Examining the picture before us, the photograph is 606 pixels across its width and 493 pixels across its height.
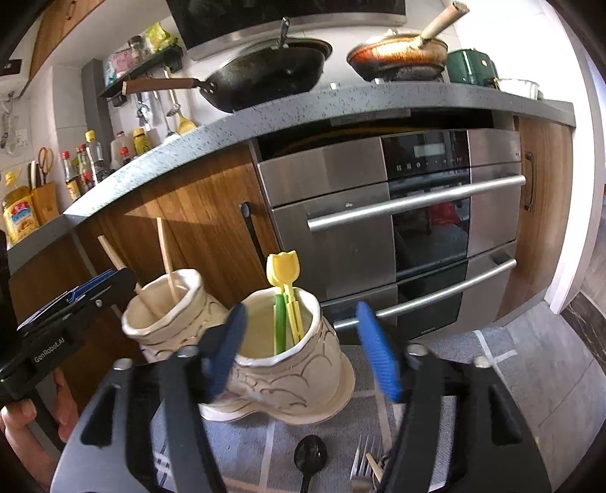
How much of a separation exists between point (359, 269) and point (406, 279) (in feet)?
0.384

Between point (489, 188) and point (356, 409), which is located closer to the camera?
point (356, 409)

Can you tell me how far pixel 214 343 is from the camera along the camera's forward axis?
0.083 meters

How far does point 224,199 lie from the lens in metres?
0.362

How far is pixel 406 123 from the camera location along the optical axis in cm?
40.5

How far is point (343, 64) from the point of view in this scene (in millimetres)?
704

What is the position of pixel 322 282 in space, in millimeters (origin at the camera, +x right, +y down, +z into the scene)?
(43, 64, 444)

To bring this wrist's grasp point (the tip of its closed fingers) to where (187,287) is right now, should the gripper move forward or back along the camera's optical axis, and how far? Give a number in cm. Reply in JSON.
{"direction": "forward", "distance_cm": 6.1}

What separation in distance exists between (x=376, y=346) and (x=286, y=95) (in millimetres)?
583

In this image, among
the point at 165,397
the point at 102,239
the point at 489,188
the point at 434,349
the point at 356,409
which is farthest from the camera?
the point at 489,188

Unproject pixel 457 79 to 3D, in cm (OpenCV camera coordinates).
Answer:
(65.4, -70.2, 60.0)

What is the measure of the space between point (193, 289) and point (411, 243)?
39.5 centimetres

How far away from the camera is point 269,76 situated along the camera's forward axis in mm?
415

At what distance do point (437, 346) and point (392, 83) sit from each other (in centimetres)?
36.1

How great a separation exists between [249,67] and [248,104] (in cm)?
11.5

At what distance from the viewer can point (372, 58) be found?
1.438ft

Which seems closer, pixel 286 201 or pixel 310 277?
pixel 286 201

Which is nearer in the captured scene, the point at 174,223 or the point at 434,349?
the point at 434,349

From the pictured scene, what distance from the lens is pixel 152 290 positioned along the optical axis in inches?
7.43

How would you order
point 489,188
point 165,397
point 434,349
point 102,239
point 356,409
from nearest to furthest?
point 165,397 → point 102,239 → point 356,409 → point 434,349 → point 489,188

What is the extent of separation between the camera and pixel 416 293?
1.541 feet

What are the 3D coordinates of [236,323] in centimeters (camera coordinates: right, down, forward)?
(-2.9, 3.5, 10.2)

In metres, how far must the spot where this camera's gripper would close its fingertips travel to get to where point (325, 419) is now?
0.125

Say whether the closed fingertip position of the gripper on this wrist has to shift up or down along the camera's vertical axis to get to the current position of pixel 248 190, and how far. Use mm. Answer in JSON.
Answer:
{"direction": "up", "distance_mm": 129}

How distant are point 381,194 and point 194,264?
0.362 m

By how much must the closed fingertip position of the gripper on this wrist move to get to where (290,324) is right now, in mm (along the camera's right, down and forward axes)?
(-9, 24, 50)

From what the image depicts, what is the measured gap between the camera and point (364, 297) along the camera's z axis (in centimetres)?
45.8
